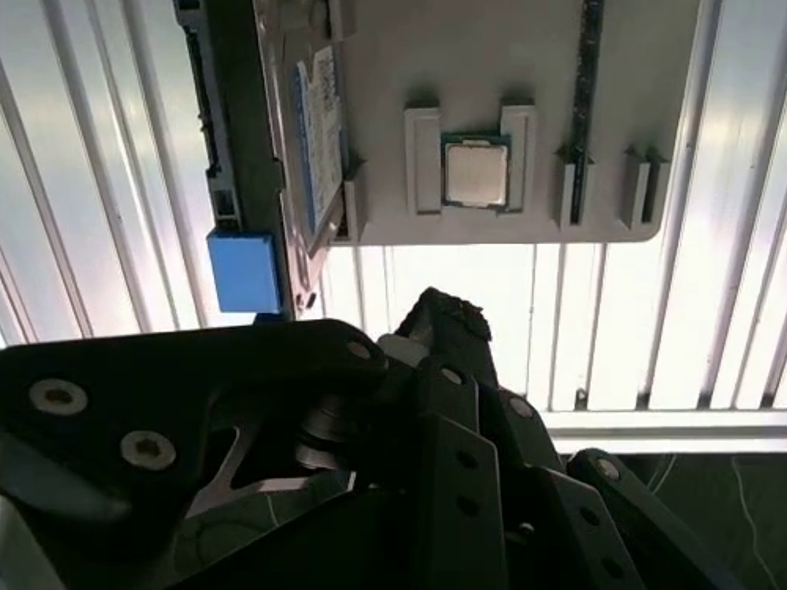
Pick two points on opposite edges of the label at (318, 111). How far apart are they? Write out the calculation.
True span ≈ 5.8 cm
Opposite edges: (314, 57), (327, 209)
Span in the image = √((327 − 314)² + (209 − 57)²) = 153 px
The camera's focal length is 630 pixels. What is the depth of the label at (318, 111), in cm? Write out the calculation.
Distance from the camera = focal length × true span ÷ span in the image = 630 × 5.8 ÷ 153 = 23.9 cm
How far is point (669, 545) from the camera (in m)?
0.103
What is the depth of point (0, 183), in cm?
35.3
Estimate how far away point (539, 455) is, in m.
0.114
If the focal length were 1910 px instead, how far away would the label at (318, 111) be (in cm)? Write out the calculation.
Distance from the camera = focal length × true span ÷ span in the image = 1910 × 5.8 ÷ 153 = 72.4 cm
